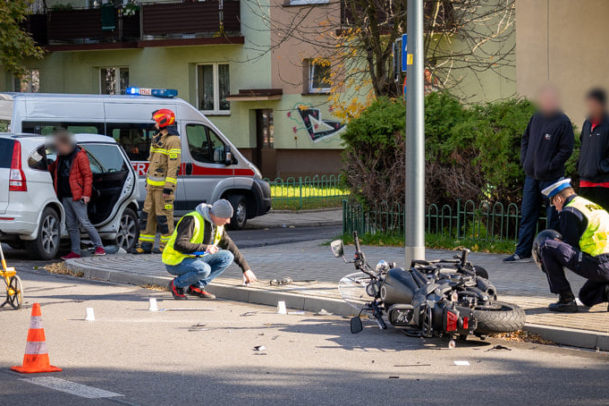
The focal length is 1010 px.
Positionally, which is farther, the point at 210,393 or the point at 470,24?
the point at 470,24

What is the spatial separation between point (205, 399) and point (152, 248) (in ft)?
28.2

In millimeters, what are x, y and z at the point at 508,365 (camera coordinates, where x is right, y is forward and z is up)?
(1514, 7563, -1205)

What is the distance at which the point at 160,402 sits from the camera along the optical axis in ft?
20.6

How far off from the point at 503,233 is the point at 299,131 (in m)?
19.5

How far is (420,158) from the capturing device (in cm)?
1049

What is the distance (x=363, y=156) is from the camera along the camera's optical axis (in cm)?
1562

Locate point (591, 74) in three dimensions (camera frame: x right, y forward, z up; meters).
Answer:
(4.68, 16.53, 2.09)

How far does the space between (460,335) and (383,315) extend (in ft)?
3.09

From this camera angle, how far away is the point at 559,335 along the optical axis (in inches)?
334

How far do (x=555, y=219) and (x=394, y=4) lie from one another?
9.21m

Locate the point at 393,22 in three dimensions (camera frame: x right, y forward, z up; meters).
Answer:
(1.77, 20.00, 3.57)

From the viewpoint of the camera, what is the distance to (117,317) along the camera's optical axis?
9774 millimetres

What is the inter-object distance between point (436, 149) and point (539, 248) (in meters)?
5.60

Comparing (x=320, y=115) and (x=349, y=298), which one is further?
(x=320, y=115)

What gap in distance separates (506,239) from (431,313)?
5928 mm

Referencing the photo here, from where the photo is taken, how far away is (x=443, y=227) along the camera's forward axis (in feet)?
48.0

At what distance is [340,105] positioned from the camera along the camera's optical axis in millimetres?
26884

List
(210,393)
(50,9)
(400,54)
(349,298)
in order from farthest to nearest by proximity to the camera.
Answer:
1. (50,9)
2. (400,54)
3. (349,298)
4. (210,393)

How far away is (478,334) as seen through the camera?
8356mm

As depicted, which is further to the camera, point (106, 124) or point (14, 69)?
point (14, 69)

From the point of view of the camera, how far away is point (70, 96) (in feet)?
60.0

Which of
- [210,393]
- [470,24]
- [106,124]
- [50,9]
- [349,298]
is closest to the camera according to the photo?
[210,393]
